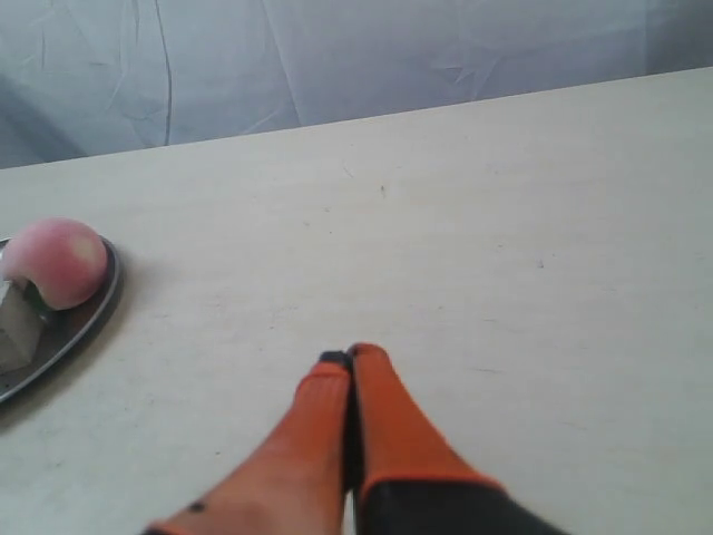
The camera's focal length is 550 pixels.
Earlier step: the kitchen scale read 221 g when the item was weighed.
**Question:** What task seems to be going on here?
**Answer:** It looks like a tabletop pick-and-place task, though the gripper isn't clearly holding anything and the exact goal isn't shown.

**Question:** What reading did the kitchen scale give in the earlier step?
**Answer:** 221 g

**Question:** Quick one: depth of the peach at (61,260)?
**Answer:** 43.8 cm.

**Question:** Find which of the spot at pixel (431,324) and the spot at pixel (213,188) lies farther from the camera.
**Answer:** The spot at pixel (213,188).

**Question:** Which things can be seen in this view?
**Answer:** Gripper, table, dark plate, pink peach-like fruit, greyish block, grey sheet

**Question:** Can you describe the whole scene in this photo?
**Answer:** An orange and black gripper reaches over a pale, mostly bare tabletop with a few small marks on it. At the left edge, a dark round plate holds a pink, peach-like fruit and a greyish block. A light grey sheet hangs behind the table.

